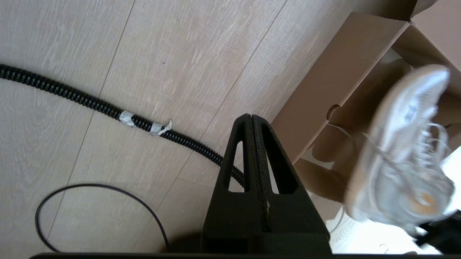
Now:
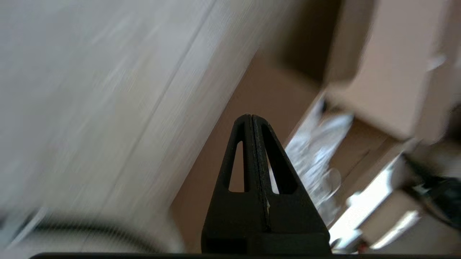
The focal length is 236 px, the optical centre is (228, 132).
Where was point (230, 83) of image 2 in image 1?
[313, 54]
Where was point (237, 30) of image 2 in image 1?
[323, 12]
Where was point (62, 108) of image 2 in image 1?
[206, 55]
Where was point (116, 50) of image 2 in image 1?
[243, 21]
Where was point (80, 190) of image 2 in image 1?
[200, 117]
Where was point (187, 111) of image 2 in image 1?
[278, 71]
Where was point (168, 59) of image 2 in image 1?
[272, 29]
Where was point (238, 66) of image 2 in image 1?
[321, 40]
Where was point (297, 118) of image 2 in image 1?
[362, 70]
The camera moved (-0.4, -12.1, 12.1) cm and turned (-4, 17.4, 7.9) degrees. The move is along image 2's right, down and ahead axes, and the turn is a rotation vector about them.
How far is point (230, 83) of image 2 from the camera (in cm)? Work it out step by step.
In image 1: (313, 54)
Lens distortion: small
With the camera's turn undone = (313, 54) rotated by (4, -17.4, -7.9) degrees = (227, 34)
Disparity in y = 34 - 83 = -49 px
Pixels from centre = 34 - 132 = -98 px
Depth = (focal length * move down - pixels from centre * move ahead) / disparity = (236 * (-12.1) - (-98) * 12.1) / (-49) = (-2855.6 - (-1185.8)) / (-49) = -1669.8 / (-49) = 34.1 cm
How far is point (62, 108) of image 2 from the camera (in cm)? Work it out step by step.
In image 1: (206, 55)
Lens distortion: small
With the camera's turn undone = (206, 55) rotated by (4, -17.4, -7.9) degrees = (114, 38)
Disparity in y = 38 - 108 = -70 px
Pixels from centre = 38 - 132 = -94 px
Depth = (focal length * move down - pixels from centre * move ahead) / disparity = (236 * (-12.1) - (-94) * 12.1) / (-70) = (-2855.6 - (-1137.4)) / (-70) = -1718.2 / (-70) = 24.5 cm
